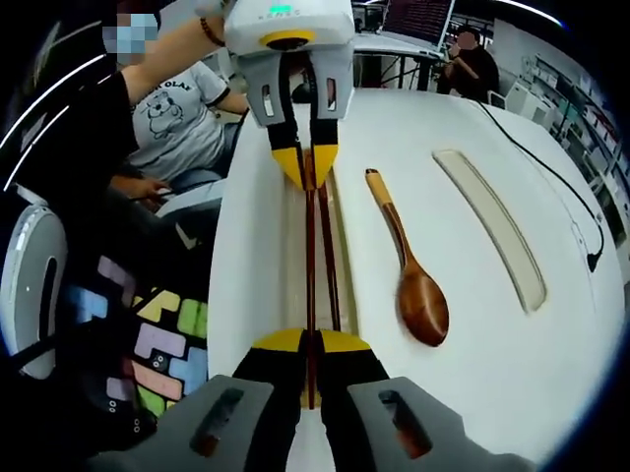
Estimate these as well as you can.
Question: How far is the surface at 308,311 from the spoon at 409,265? No need to be exact.
Answer: 85 millimeters

Question: How far is the chopsticks at 310,246 from the surface at 461,277? No need to be exact.
Answer: 137 millimeters

Question: How far is the surface at 230,300 from the surface at 481,160? No need to be exact.
Answer: 374 millimeters

Question: How far is the surface at 322,146 from the surface at 472,244? No need to be exact.
Answer: 169 millimeters

Question: Is the chopsticks at 310,246 less than 90 millimeters out from the lens? Yes or no?
Answer: no

